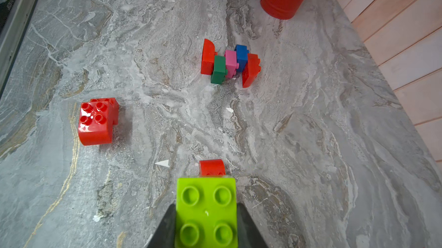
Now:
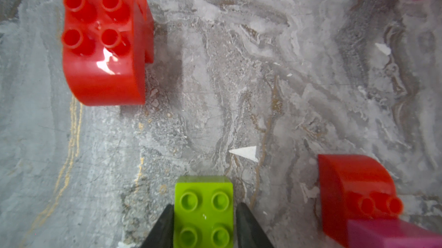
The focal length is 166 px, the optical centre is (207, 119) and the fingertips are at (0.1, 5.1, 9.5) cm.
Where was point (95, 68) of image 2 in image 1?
[90, 129]
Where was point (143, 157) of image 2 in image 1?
[110, 170]
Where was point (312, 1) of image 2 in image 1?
[196, 91]
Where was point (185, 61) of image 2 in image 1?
[134, 122]
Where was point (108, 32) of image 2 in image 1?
[98, 116]
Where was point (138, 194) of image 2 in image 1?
[106, 189]
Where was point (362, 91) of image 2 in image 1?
[220, 129]
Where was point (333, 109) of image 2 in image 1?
[206, 139]
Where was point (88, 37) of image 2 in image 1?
[89, 118]
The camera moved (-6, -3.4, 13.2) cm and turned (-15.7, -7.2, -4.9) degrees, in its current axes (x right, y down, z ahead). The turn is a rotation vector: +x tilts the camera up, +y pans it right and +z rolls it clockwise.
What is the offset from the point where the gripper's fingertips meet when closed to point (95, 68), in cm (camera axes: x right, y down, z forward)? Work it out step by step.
Same point in image 1: (90, 129)
Lens distortion: small, but non-square pixels can throw off triangulation
Estimated depth ≈ 7.9 cm
Right of the camera ≈ -5.3 cm
Down from the camera ≈ -2.2 cm
From the fingertips = (right, down, depth) − fingertips = (-5.3, -2.2, 7.9) − (0.1, 5.1, 9.5) = (-5.4, -7.3, -1.6) cm
Between the fingers? no
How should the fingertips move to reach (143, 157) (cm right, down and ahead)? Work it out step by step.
Same point in image 1: (110, 170)
Lens distortion: small, but non-square pixels can throw off triangulation
Estimated depth ≈ 10.8 cm
Right of the camera ≈ -4.2 cm
Down from the camera ≈ 2.3 cm
From the fingertips = (right, down, depth) − fingertips = (-4.2, 2.3, 10.8) − (0.1, 5.1, 9.5) = (-4.3, -2.8, 1.3) cm
Between the fingers? no
